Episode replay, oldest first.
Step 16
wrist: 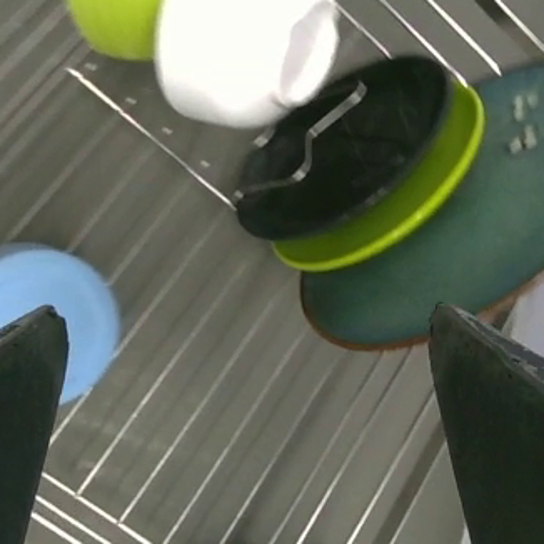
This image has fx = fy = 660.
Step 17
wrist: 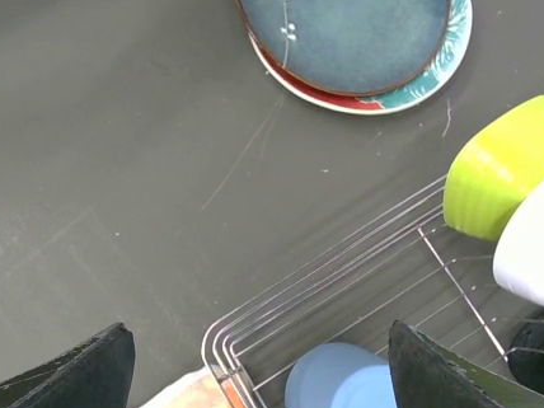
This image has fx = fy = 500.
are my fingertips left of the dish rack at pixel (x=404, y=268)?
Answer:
yes
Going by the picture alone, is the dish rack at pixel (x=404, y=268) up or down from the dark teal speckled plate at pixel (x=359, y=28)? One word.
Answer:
down
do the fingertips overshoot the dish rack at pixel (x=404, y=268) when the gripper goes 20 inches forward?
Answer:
yes
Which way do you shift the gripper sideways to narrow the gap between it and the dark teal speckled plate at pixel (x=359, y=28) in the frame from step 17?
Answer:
right
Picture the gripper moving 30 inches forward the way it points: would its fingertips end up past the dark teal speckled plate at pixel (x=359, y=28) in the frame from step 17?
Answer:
yes
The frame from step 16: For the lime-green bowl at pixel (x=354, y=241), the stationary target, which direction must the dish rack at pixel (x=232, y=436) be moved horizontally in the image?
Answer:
right
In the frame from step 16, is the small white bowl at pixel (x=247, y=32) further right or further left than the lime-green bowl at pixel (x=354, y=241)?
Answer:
left
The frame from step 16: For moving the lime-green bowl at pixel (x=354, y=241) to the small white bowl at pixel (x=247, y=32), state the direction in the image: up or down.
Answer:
up
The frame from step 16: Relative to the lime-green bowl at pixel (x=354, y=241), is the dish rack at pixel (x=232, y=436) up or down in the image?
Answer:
down
